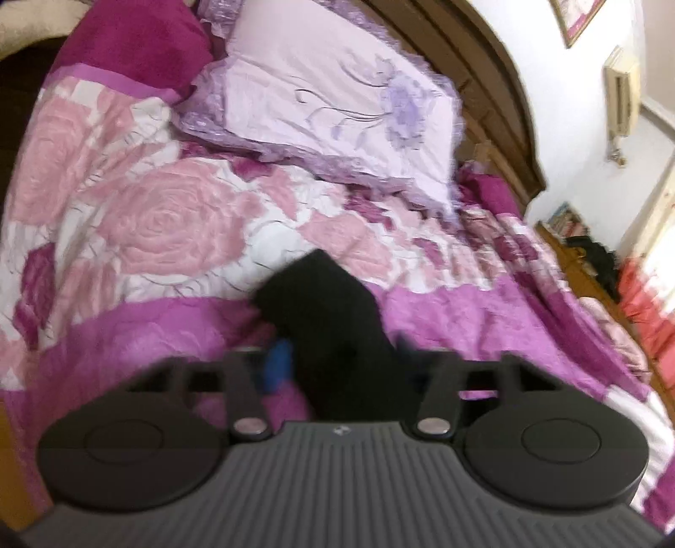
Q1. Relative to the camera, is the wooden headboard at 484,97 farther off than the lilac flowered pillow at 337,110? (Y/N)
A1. Y.

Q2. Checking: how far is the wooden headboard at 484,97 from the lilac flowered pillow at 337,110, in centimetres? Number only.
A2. 80

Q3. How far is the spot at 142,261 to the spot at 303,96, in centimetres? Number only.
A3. 41

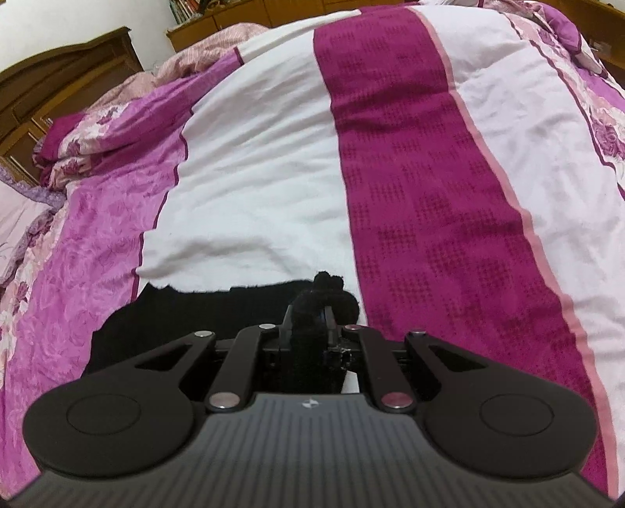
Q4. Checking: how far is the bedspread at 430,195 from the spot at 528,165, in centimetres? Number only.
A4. 14

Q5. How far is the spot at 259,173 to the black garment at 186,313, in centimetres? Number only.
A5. 21

